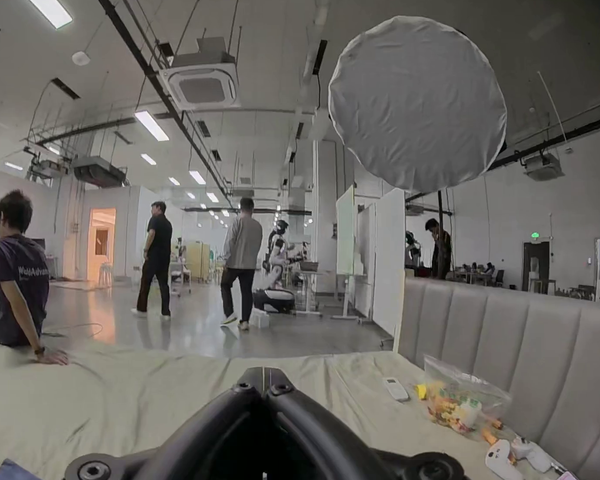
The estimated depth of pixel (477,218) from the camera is 6.8 m.
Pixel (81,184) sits 5.5 m from the camera.
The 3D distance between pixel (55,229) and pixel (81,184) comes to 1.7 m.
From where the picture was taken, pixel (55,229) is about 4.7 m away.
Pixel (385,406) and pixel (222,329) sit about 2.6 m from each other.
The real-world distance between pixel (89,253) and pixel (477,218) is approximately 12.1 m.
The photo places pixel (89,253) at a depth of 5.5 m.
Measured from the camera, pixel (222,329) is 2.8 m away.
